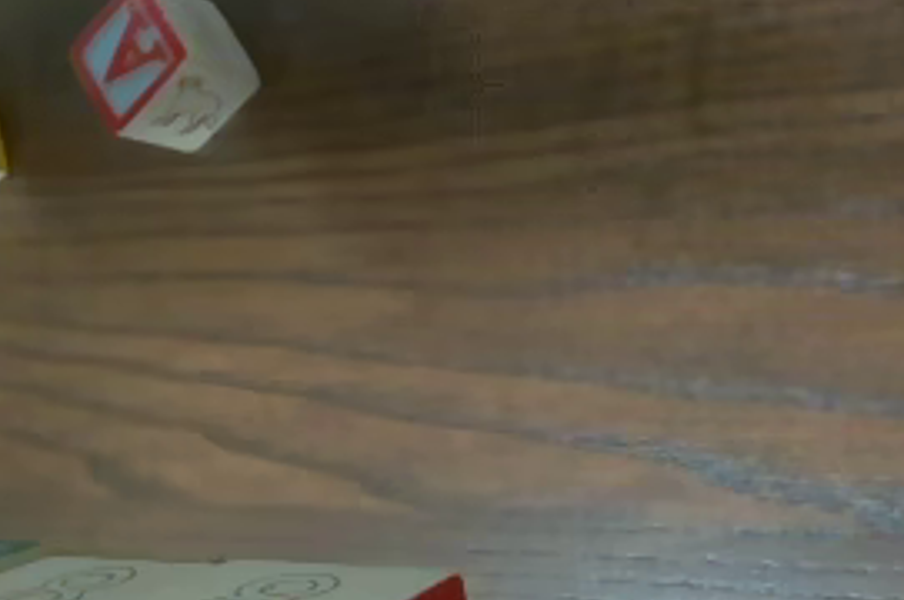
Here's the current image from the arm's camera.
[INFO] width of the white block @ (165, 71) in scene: 4.0 cm
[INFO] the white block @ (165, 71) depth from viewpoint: 26.3 cm
